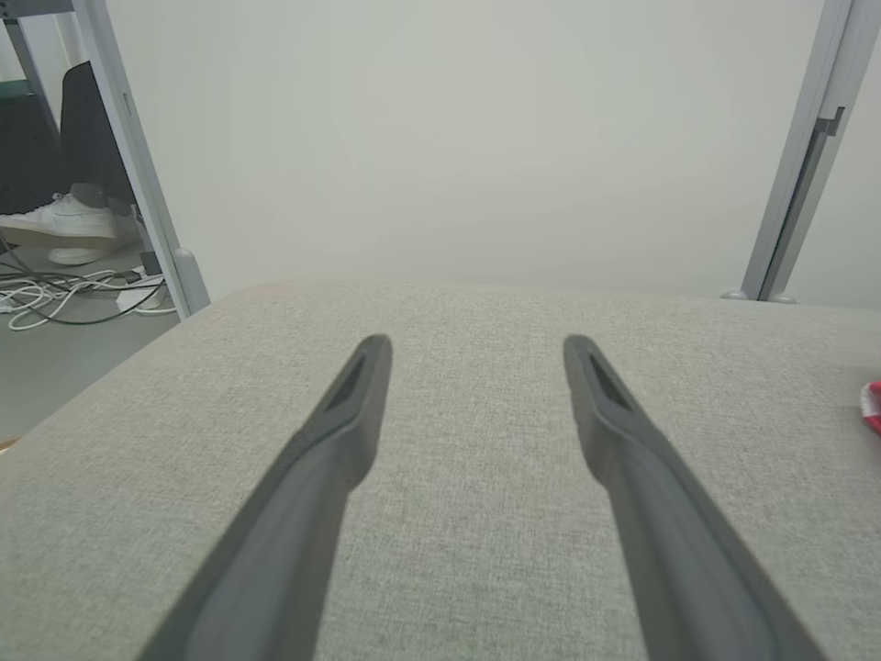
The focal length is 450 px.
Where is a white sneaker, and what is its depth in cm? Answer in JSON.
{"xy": [65, 223], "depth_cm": 138.3}
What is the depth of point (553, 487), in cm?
22.1
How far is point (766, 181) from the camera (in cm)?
61.5
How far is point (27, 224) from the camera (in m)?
1.350
